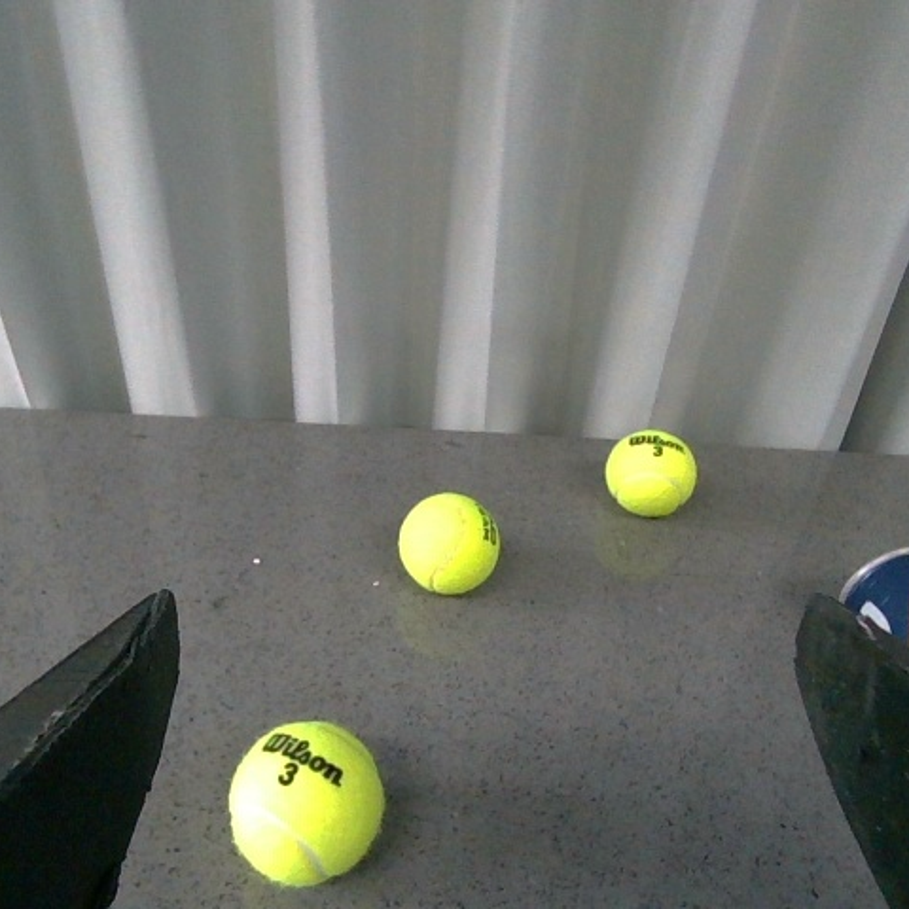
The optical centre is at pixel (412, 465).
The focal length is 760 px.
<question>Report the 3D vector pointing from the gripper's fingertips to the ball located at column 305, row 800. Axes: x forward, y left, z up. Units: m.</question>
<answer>(0.206, 0.052, -0.115)</answer>
